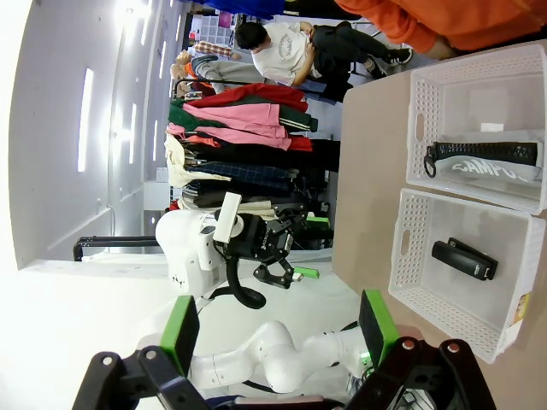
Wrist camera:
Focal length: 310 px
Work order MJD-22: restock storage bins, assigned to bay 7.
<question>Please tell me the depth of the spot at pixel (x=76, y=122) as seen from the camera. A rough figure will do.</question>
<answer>2.6m</answer>
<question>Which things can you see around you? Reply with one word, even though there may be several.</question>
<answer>Baskets</answer>
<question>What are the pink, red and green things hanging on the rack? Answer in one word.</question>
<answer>Clothes</answer>
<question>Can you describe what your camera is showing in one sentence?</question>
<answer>My black gripper with green-tipped fingers is near a table holding two white baskets with a few items in them, with a white robot arm, a rack of clothes and some people beyond.</answer>
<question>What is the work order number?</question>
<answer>MJD-22</answer>
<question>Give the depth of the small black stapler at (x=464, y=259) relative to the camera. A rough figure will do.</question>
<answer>0.4m</answer>
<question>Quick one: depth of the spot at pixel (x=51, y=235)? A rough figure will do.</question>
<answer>2.2m</answer>
